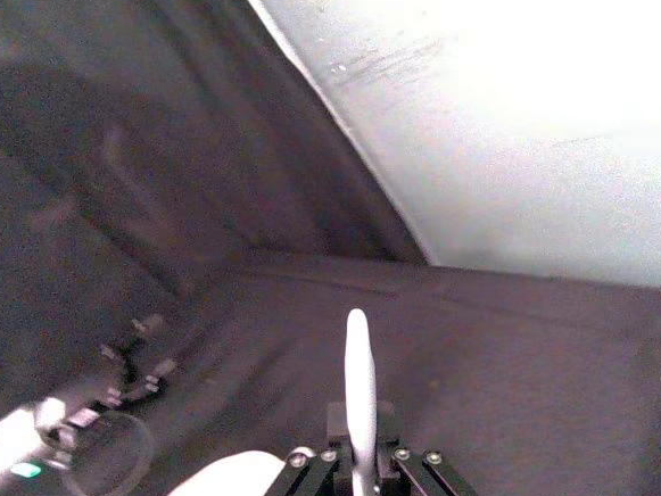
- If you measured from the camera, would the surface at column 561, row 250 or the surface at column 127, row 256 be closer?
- The surface at column 561, row 250
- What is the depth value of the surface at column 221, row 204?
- 93.4 centimeters
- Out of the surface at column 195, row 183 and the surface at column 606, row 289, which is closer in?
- The surface at column 606, row 289
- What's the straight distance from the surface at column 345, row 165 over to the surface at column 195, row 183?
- 30.7 centimeters
